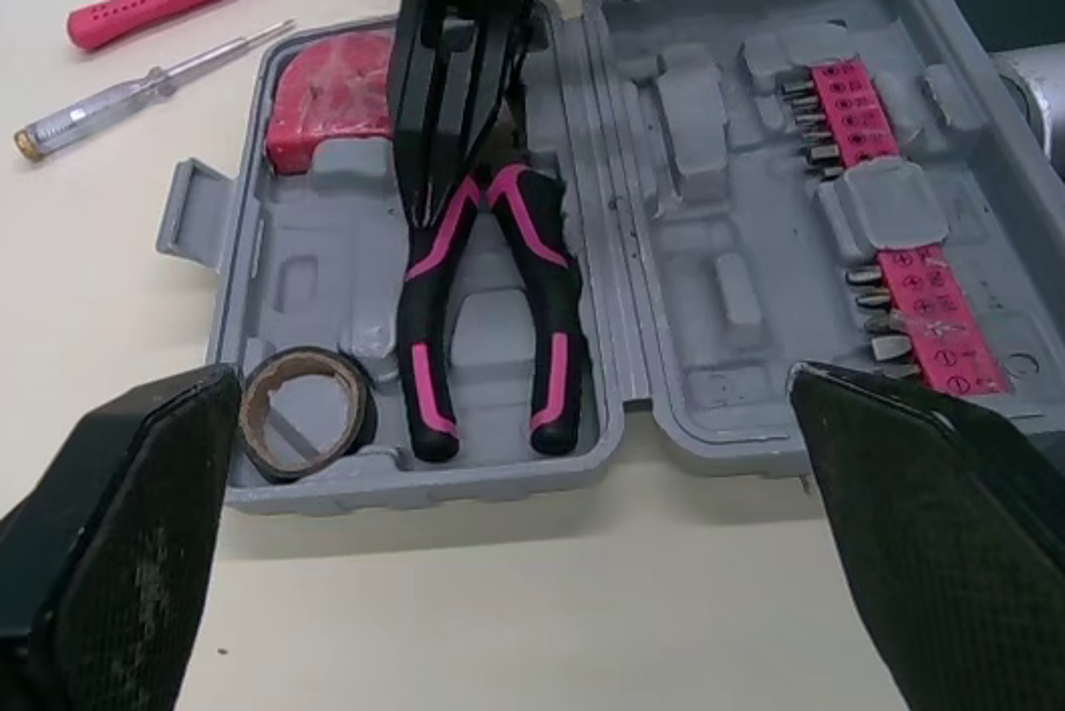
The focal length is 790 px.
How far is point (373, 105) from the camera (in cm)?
28.4
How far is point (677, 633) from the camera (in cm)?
19.3
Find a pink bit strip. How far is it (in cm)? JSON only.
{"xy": [902, 260], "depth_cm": 21.5}
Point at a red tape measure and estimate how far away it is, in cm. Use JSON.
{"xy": [331, 119], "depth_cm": 28.3}
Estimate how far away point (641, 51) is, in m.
0.293
